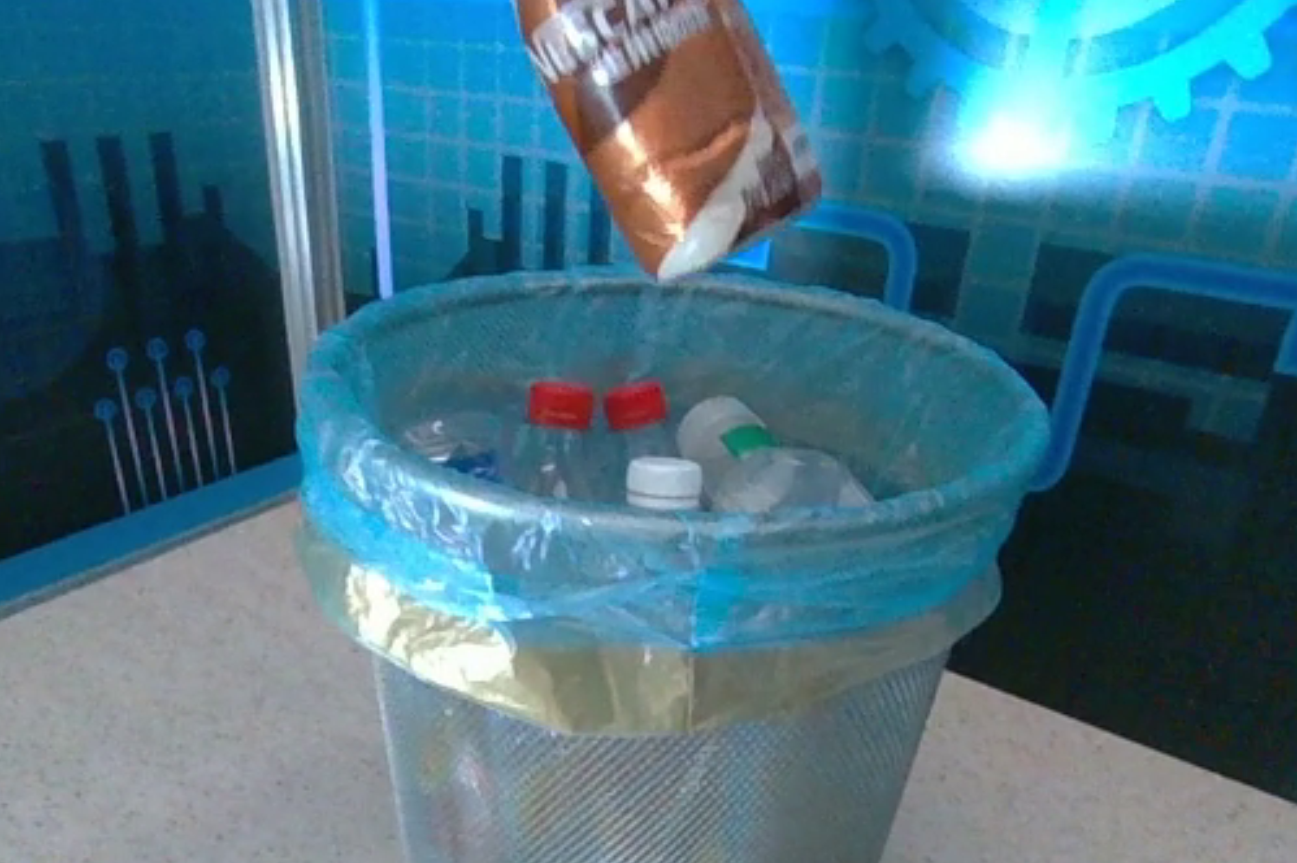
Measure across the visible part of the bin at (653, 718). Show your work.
Physical size: about 22.4 cm
Edges: (305, 565), (912, 757)
Size in the image = sqrt((912 - 305)^2 + (757 - 565)^2) = 637 px
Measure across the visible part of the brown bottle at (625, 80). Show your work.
Physical size: about 5.6 cm
Edges: (559, 114), (747, 20)
Size in the image = sqrt((747 - 559)^2 + (114 - 20)^2) = 210 px
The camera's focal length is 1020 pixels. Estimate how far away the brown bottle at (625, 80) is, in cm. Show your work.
Distance = focal length * physical size / size in the image = 1020 * 5.6 / 210 = 27.2 cm
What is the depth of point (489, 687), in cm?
28.7
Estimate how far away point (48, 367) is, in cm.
79.3
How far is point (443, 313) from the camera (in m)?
0.427
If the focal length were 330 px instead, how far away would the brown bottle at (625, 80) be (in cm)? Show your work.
Distance = focal length * physical size / size in the image = 330 * 5.6 / 210 = 8.8 cm
